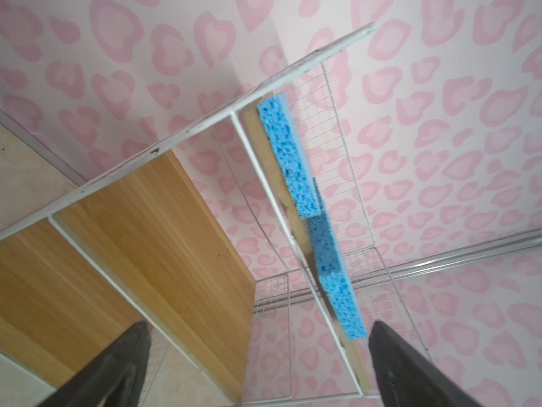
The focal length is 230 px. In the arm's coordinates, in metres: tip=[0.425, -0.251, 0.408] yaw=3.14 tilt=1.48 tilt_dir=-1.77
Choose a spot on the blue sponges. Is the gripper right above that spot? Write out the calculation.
Blue sponges: at (292, 165)
Spot straight below the gripper: (29, 387)
Gap right in the picture ≈ -0.014 m, after correcting for the viewing angle (in raw pixels, the point is right of the landing spot)
Gap up in the picture ≈ 0.082 m
Picture right, in the arm's axes = (cos(yaw), sin(yaw)) = (cos(3.14), sin(3.14)) = (-1.000, 0.002)
Picture up, in the arm's axes = (-sin(yaw), cos(yaw)) = (-0.002, -1.000)
Move = gap right · picture right + gap up · picture up = -0.014 · (-1.000, 0.002) + 0.082 · (-0.002, -1.000) = (0.014, -0.082) m
New position = tip + move = (0.425, -0.251) + (0.014, -0.082) = (0.439, -0.333) m
Distance to move = √(0.014² + (-0.082)²) = 0.083 m
Lined up (within 0.02 m)? 0.083 ≥ 0.02, so no
